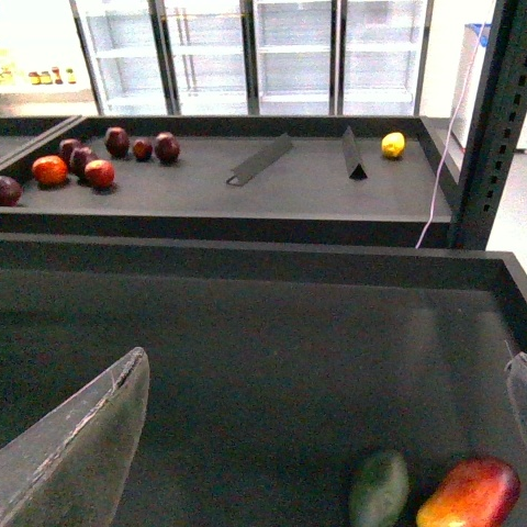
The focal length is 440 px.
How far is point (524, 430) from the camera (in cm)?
9.4
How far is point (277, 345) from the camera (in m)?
0.674
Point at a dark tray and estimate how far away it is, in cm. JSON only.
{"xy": [300, 359], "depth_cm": 65.0}
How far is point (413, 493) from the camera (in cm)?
47.0
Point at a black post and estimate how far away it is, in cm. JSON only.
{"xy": [523, 22], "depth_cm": 57.8}
